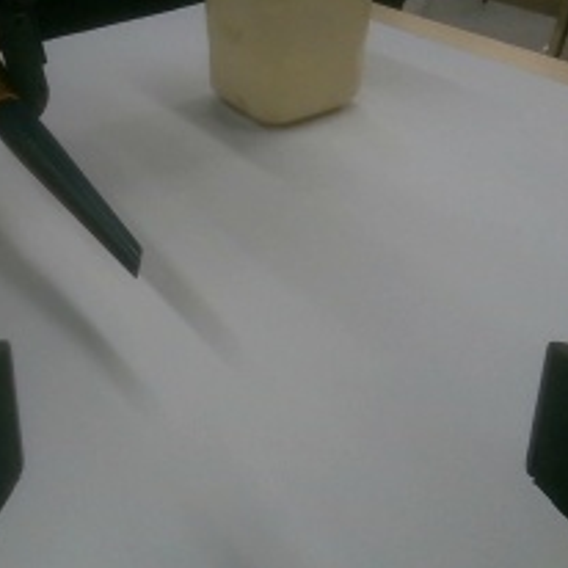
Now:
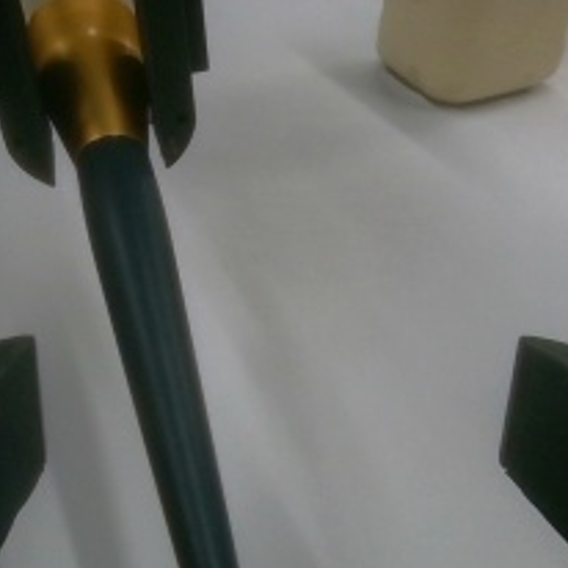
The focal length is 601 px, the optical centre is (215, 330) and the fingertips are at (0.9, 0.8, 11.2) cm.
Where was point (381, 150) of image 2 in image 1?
[227, 168]
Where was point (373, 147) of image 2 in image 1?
[219, 166]
